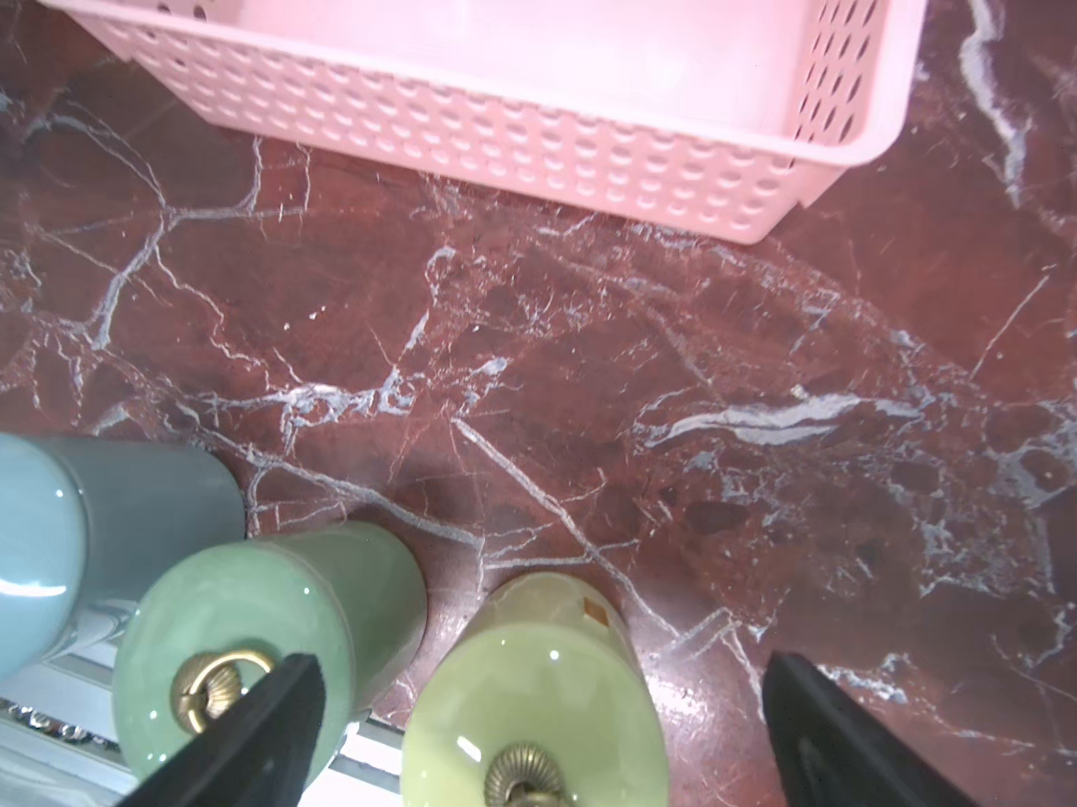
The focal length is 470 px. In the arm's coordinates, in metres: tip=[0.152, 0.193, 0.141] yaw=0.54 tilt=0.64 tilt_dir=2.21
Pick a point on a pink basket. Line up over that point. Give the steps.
Pink basket: pixel (499, 137)
Going straight down, the gripper lands at: (554, 615)
Offset right in the image ~ -0.025 m
Offset up in the image ~ 0.174 m
Image right, in the arm's axes = (cos(yaw), sin(yaw)) = (cos(0.54), sin(0.54)) = (0.858, 0.514)
Image up, in the arm's axes = (-sin(yaw), cos(yaw)) = (-0.514, 0.858)
Move = offset right * image right + offset up * image up = -0.025 * (0.858, 0.514) + 0.174 * (-0.514, 0.858) = (-0.111, 0.136) m
New position = tip + move = (0.152, 0.193) + (-0.111, 0.136) = (0.041, 0.329) m
Distance to move = sqrt((-0.111)**2 + 0.136**2) = 0.176 m
Lined up before moving (within 0.02 m)? 0.176 >= 0.02, so no
